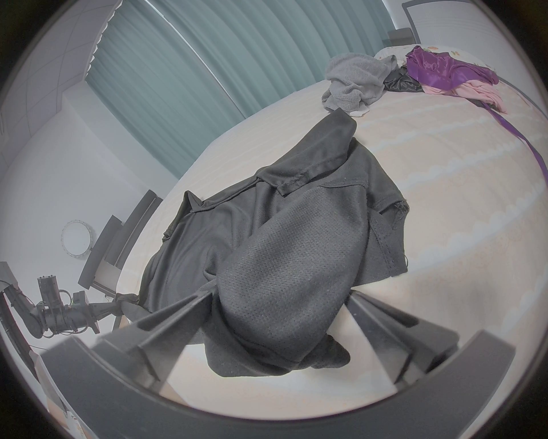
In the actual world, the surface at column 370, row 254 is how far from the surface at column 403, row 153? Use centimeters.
13.8 cm
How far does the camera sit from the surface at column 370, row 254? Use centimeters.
10.2 cm
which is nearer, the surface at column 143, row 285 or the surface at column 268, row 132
the surface at column 143, row 285
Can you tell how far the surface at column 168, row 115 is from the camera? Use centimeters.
133.5 cm
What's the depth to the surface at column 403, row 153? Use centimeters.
13.4 cm
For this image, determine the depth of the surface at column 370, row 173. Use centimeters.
13.9 cm
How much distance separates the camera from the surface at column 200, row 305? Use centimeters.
7.1 cm
